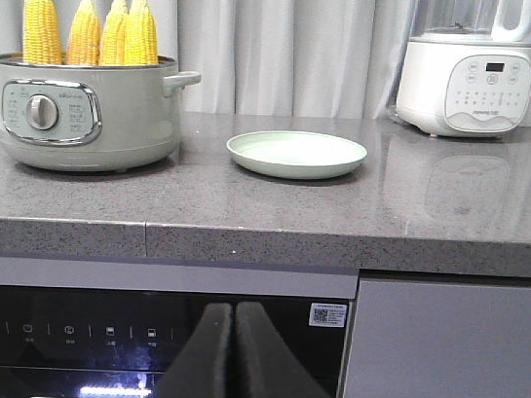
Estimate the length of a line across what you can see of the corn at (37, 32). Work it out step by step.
True span ≈ 4.5 cm
Opposite edges: (23, 32), (57, 32)
Span in the image = 57 - 23 = 34 px
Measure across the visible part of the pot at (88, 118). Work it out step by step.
True span ≈ 12.6 cm
Opposite edges: (88, 171), (90, 66)
Span in the image = √((90 - 88)² + (171 - 66)²) = 105 px
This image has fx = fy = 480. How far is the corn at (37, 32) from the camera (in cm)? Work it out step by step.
Depth = focal length · true span / span in the image = 480 · 4.5 / 34 = 63.5 cm
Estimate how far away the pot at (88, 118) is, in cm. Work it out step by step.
Depth = focal length · true span / span in the image = 480 · 12.6 / 105 = 57.6 cm
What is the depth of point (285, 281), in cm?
52.8
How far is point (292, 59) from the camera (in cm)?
103.6
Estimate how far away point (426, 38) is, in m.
0.90
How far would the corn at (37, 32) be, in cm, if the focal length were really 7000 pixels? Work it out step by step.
Depth = focal length · true span / span in the image = 7000 · 4.5 / 34 = 926.5 cm
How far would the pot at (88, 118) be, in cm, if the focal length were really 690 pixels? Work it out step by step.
Depth = focal length · true span / span in the image = 690 · 12.6 / 105 = 82.8 cm
